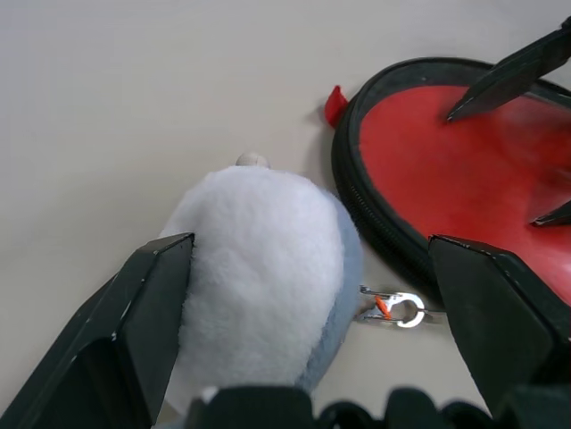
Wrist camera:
(1) Say the depth of the grey-white plush toy @ (268, 268). [centimetres] Answer in a sentence.
Solution: The camera sees the grey-white plush toy @ (268, 268) at a depth of 8.7 centimetres.
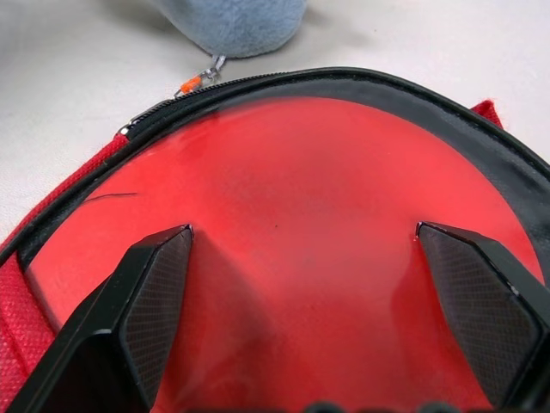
(2) Say the depth of the surface at (244, 304). [centimetres] Answer in a sentence.
Solution: The camera sees the surface at (244, 304) at a depth of 9.6 centimetres.
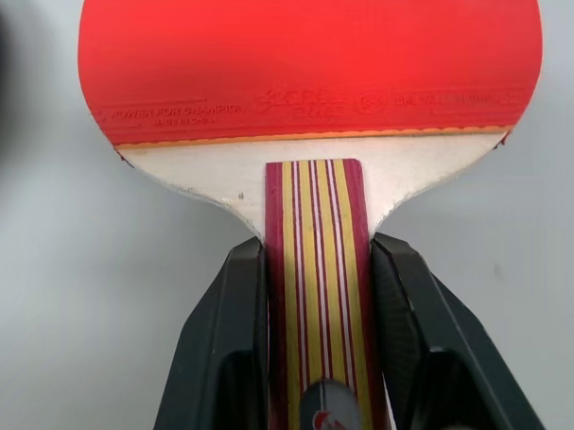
(3) Say the depth of the striped wooden handle @ (319, 271). [centimetres] Answer in a sentence.
Solution: The camera sees the striped wooden handle @ (319, 271) at a depth of 7.9 centimetres.
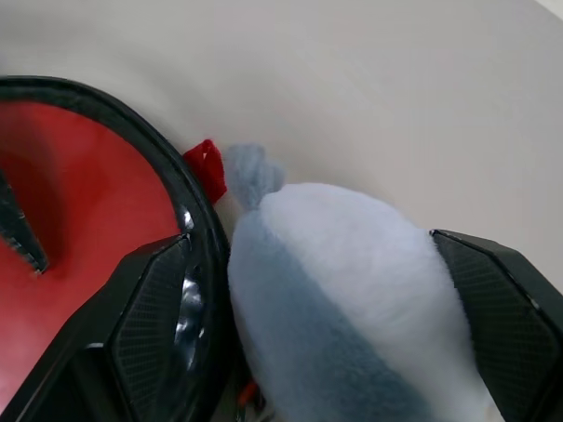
(4) Say the depth of the surface at (74, 133). [centimetres] Answer in a sentence.
Solution: The camera sees the surface at (74, 133) at a depth of 14.4 centimetres.
